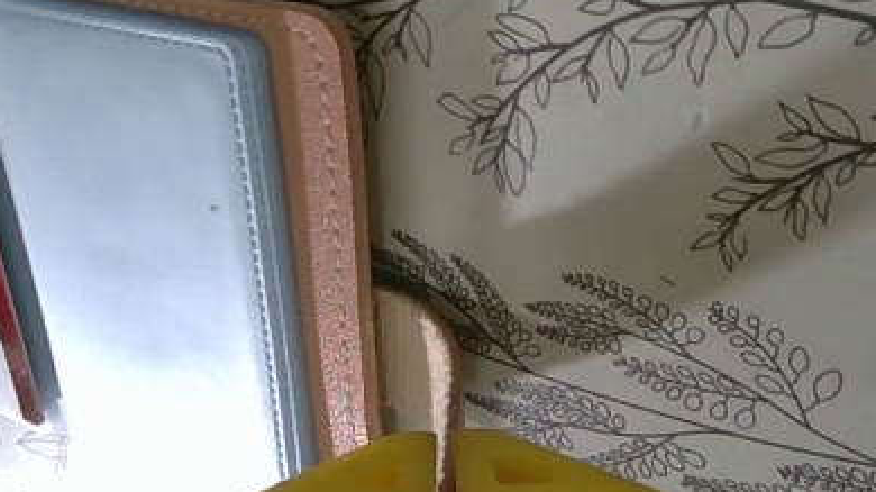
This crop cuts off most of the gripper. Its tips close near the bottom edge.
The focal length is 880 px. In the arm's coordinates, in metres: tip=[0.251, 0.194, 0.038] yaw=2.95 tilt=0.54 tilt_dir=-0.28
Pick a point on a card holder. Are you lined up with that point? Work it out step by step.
Card holder: at (320, 185)
Spot straight below the gripper: (553, 333)
Offset right in the image ≈ -0.029 m
Offset up in the image ≈ 0.019 m
Image right, in the arm's axes = (cos(yaw), sin(yaw)) = (cos(2.95), sin(2.95)) = (-0.982, 0.190)
Image up, in the arm's axes = (-sin(yaw), cos(yaw)) = (-0.190, -0.982)
Move = offset right × image right + offset up × image up = -0.029 × (-0.982, 0.190) + 0.019 × (-0.190, -0.982) = (0.025, -0.024) m
Goal = tip + move = (0.251, 0.194) + (0.025, -0.024) = (0.276, 0.170) m
Length of the move = √(0.025² + (-0.024)²) = 0.035 m
Lined up (within 0.02 m)? 0.035 ≥ 0.02, so no
